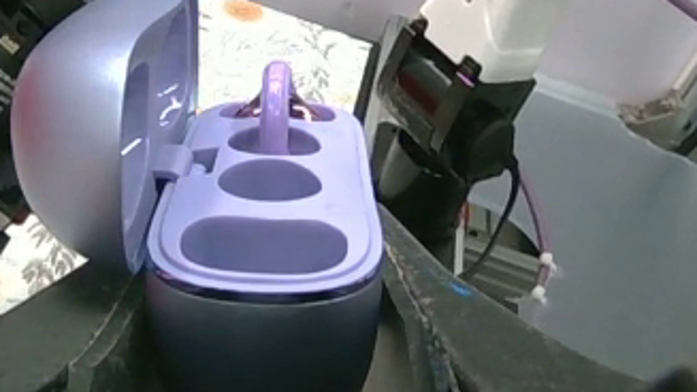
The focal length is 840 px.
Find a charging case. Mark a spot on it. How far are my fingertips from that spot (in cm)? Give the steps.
Where the fingertips would meet: pixel (271, 217), depth ≈ 14.9 cm
Charging case: pixel (246, 224), depth ≈ 9.6 cm
Forward = object depth - fingertip depth = 9.6 - 14.9 = -5.3 cm
Right of the fingertips ≈ -0.2 cm
Down from the fingertips ≈ -0.6 cm
Straight-line distance = √(forward² + right² + down²) = √((-5.3)² + (-0.2)² + (-0.6)²) = 5.3 cm
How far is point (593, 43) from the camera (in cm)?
80.4
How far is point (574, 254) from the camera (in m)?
0.619
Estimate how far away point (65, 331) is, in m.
0.086
